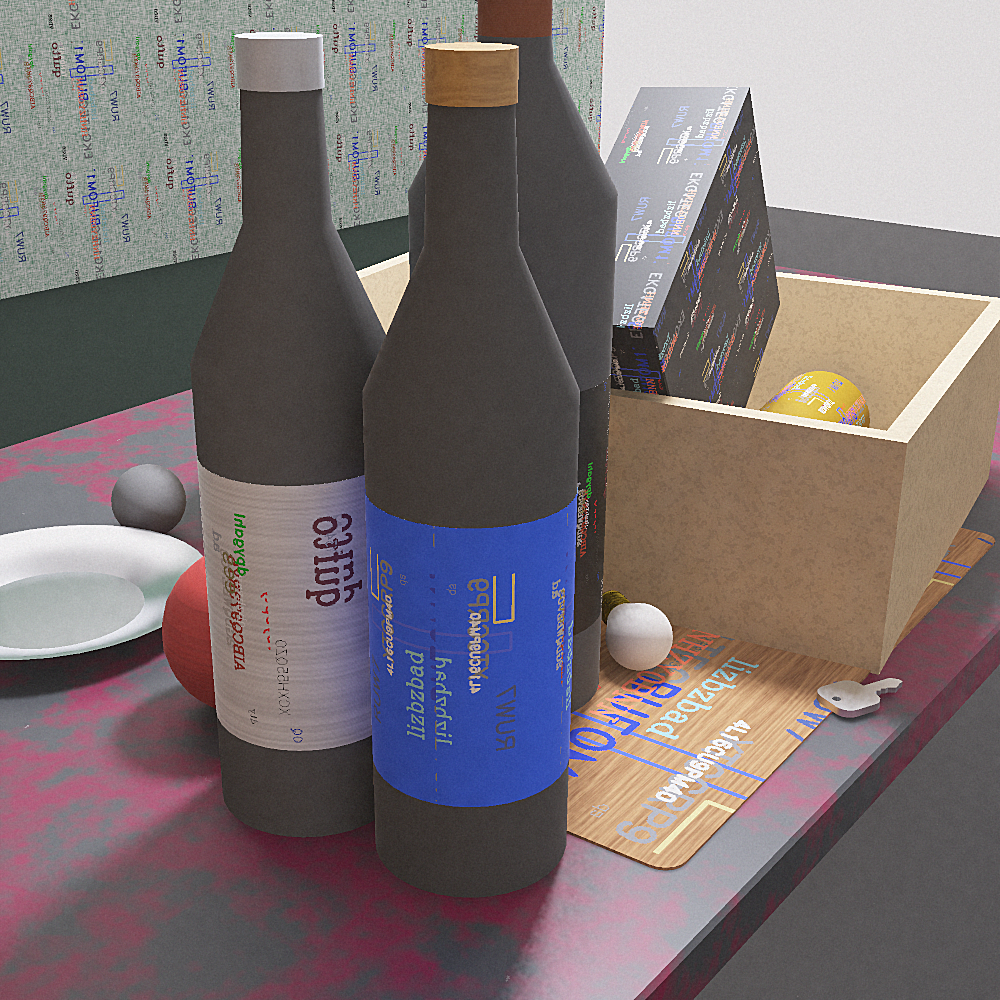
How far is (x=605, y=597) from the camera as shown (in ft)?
2.371

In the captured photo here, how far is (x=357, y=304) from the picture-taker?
517 mm

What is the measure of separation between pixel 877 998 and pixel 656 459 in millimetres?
991

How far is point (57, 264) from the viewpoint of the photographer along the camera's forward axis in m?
4.245

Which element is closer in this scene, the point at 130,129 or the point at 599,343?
the point at 599,343

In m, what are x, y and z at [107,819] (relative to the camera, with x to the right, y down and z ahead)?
(-0.159, 0.130, 0.584)

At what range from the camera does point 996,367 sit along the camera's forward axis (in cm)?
88.4

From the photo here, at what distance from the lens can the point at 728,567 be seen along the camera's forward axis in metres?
0.719

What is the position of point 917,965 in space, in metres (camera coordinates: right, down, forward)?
(0.446, 0.497, 1.538)

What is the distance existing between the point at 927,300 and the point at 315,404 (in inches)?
21.22

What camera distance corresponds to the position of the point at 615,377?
0.719 metres

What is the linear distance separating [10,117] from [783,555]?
3.796 metres

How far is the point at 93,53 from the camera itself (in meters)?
4.161

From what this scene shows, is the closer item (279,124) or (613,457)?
(279,124)

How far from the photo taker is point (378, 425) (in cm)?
48.4

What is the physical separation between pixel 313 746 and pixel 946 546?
17.08 inches

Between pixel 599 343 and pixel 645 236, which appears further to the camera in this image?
pixel 645 236
